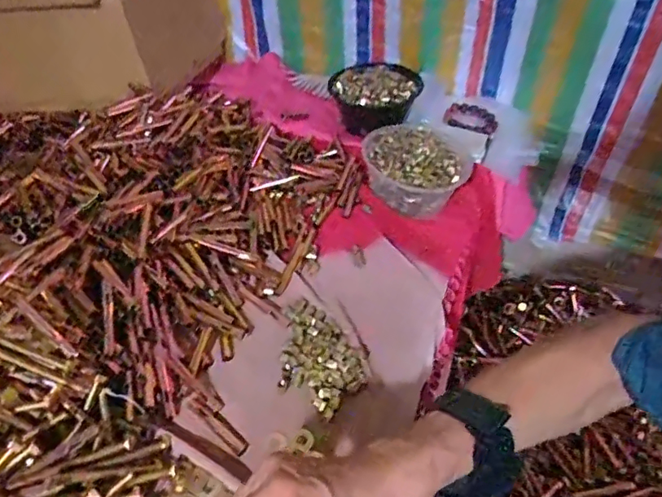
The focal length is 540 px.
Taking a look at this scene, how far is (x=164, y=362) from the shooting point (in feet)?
1.93

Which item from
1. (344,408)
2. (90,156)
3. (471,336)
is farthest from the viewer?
(471,336)

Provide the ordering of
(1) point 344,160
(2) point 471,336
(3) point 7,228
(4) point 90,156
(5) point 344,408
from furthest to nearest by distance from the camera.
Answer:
(2) point 471,336
(1) point 344,160
(4) point 90,156
(3) point 7,228
(5) point 344,408

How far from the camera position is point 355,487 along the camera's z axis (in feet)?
1.20

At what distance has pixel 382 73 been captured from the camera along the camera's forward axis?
995 mm

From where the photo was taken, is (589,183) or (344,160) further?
(589,183)

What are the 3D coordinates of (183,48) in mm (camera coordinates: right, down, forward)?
(-321, -435, 1156)

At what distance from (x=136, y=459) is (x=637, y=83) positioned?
1.10 m

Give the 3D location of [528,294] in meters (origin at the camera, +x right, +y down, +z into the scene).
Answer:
(0.442, 0.103, 1.227)

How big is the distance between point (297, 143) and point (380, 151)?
147mm

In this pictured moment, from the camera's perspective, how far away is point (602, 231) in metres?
1.14

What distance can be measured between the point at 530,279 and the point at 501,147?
1.699 ft

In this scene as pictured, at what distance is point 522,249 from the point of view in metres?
1.24

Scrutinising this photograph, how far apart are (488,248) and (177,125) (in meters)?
0.72

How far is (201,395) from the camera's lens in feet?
1.88

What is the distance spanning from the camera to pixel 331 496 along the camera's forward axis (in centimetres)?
35.3

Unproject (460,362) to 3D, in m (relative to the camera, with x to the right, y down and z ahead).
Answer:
(0.247, 0.219, 1.041)

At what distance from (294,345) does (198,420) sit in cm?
14.0

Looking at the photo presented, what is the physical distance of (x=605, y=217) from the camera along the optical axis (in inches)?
43.36

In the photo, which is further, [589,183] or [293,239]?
[589,183]

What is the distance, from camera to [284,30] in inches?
42.78

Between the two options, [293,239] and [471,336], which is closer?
[293,239]

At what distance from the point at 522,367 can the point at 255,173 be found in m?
0.54
